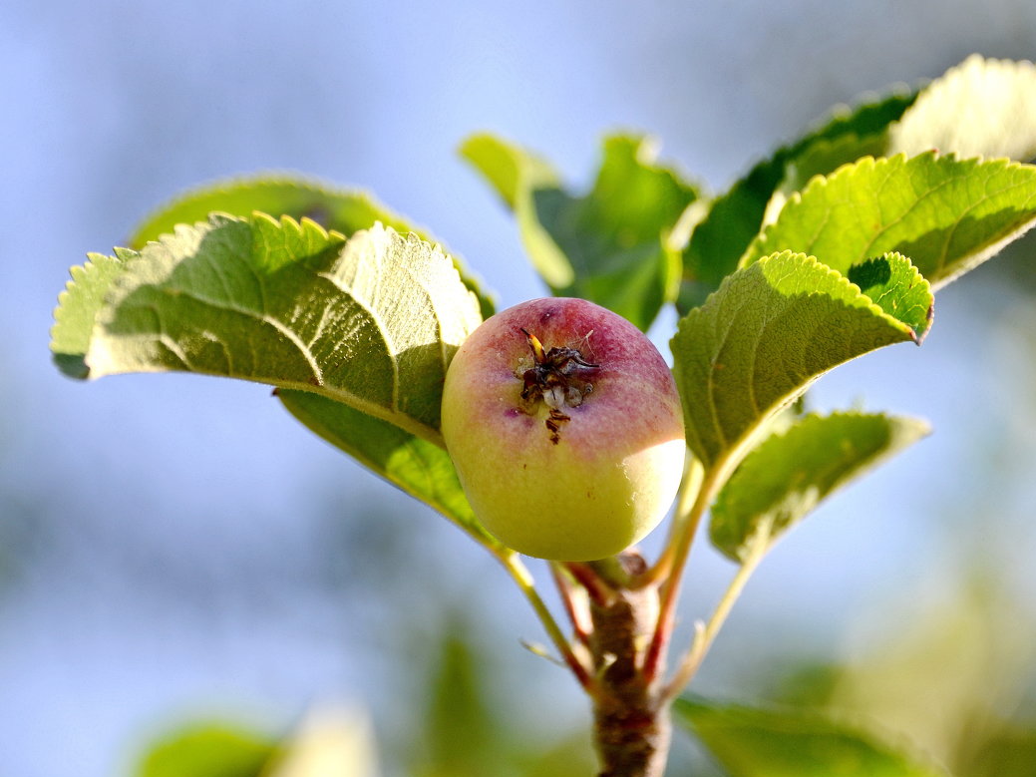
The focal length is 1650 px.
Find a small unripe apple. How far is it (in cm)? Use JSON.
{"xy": [563, 429], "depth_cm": 21.6}
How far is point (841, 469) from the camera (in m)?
0.27
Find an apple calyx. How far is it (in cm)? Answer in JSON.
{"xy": [554, 382], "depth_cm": 21.8}
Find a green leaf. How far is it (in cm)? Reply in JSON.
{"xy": [281, 315], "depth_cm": 21.5}
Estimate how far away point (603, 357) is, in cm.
22.5
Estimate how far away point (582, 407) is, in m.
0.22
